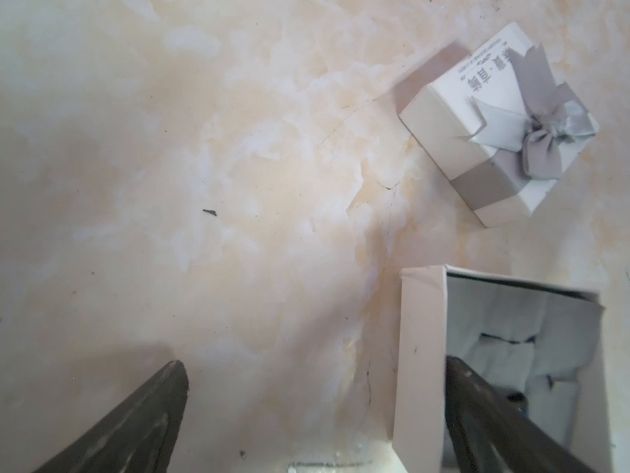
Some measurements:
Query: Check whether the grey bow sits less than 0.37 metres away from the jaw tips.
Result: yes
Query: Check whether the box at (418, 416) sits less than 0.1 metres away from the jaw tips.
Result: yes
